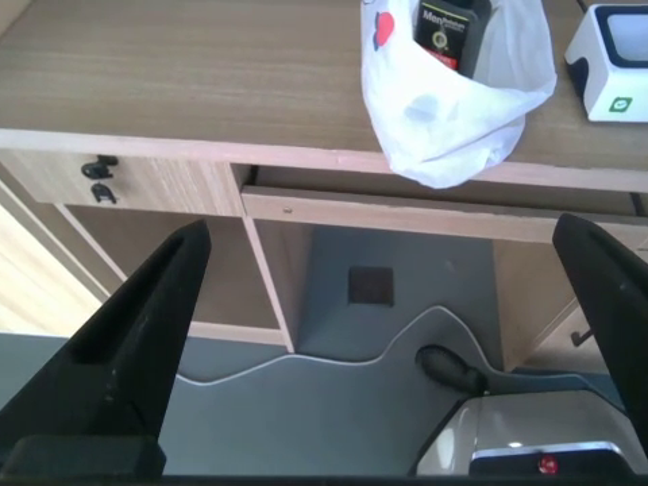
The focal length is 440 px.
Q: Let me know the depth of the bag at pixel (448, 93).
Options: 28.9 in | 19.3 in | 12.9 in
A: 12.9 in
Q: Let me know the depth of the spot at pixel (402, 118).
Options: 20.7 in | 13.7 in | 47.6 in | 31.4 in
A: 13.7 in
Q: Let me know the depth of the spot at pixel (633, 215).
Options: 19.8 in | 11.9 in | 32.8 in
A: 19.8 in
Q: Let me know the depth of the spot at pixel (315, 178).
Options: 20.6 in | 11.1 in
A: 20.6 in
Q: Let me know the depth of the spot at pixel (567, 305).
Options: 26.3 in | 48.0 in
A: 26.3 in
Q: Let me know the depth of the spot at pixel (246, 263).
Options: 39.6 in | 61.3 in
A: 39.6 in
